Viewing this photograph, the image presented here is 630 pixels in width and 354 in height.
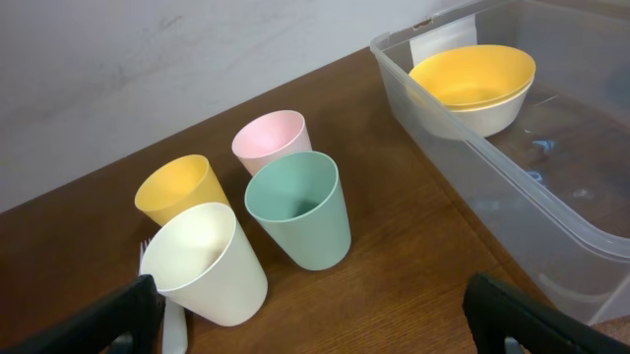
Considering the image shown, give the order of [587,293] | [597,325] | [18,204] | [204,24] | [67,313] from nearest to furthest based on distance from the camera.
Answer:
[587,293]
[597,325]
[67,313]
[204,24]
[18,204]

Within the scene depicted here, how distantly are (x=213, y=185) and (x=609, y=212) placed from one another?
0.327 meters

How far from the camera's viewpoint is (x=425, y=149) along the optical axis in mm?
336

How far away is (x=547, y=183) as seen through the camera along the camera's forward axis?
271 millimetres

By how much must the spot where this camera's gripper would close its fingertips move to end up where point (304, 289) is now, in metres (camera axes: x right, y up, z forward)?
(-0.010, -0.061, 0.176)

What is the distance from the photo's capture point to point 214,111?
23.64 inches

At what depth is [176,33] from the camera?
1.676 ft

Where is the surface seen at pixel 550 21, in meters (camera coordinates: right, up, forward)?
(0.250, 0.168, 0.337)

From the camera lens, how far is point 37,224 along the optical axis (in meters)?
0.516

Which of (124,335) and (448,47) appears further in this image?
(448,47)

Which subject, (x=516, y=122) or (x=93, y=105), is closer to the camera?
(x=516, y=122)

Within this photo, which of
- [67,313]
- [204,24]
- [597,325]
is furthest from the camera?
[204,24]

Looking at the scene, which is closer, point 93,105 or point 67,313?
point 67,313

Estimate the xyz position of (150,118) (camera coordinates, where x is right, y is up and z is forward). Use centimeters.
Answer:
(-30.1, 10.7, 57.4)

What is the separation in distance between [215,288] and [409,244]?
158 millimetres

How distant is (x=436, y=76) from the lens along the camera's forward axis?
371mm

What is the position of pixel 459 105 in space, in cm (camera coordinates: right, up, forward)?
(13.4, 6.8, 29.9)

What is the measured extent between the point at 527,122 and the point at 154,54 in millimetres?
540

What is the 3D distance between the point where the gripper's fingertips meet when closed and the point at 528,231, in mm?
162

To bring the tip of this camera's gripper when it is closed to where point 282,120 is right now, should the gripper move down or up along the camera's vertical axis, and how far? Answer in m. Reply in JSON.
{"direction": "up", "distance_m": 0.095}

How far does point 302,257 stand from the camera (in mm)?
261

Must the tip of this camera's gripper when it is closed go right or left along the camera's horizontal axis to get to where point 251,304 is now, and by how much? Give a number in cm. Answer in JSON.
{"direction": "left", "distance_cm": 5.3}

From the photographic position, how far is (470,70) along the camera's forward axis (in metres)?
0.367

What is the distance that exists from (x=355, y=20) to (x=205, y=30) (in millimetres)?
264

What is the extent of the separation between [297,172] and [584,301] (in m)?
0.211

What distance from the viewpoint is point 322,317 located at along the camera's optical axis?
0.249 m

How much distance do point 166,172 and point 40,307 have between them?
227mm
